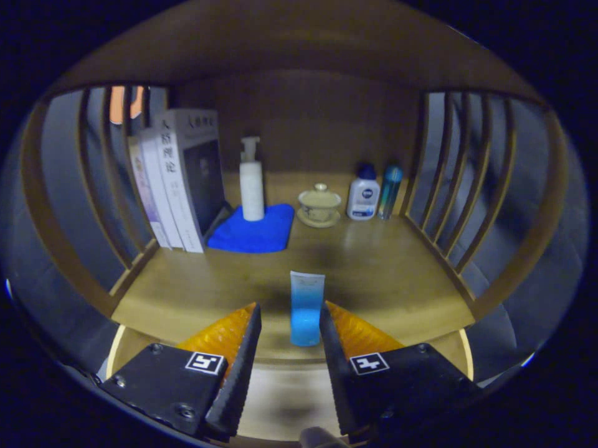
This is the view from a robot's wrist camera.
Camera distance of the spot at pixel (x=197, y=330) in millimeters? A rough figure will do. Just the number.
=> 179
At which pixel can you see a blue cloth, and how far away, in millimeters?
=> (x=255, y=230), 353mm
